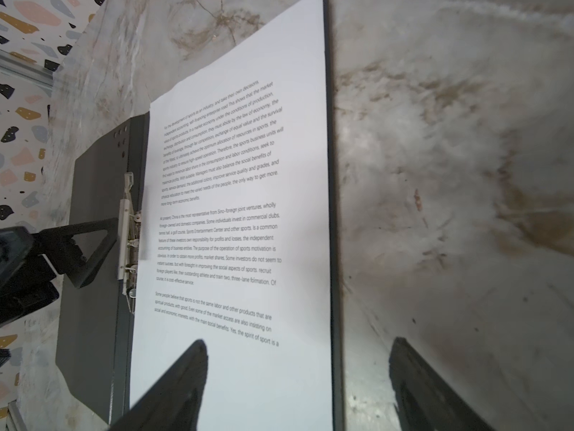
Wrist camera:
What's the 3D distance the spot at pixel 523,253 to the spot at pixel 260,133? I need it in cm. 14.6 centimeters.
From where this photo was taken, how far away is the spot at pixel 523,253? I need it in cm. 8.2 centimeters.
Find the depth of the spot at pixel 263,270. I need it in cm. 15.2 centimeters.
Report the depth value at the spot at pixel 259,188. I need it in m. 0.161 meters.
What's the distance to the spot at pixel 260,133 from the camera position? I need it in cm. 16.4 centimeters.
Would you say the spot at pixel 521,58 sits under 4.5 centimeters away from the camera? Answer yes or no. No.
